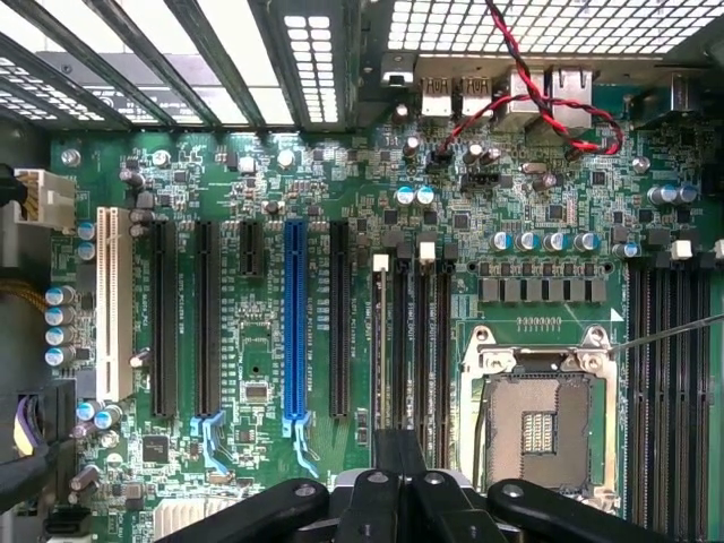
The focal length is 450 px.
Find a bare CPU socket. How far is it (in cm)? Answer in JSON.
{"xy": [542, 428], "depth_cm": 21.3}
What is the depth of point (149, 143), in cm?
20.8
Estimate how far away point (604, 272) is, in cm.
21.4
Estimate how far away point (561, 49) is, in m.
0.172
